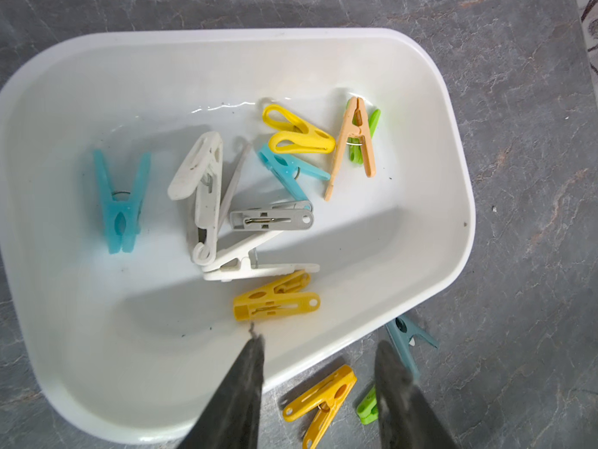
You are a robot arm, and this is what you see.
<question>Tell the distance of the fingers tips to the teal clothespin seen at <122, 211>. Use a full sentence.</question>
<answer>The teal clothespin seen at <122, 211> sits 0.132 metres from the gripper's fingertips.</answer>
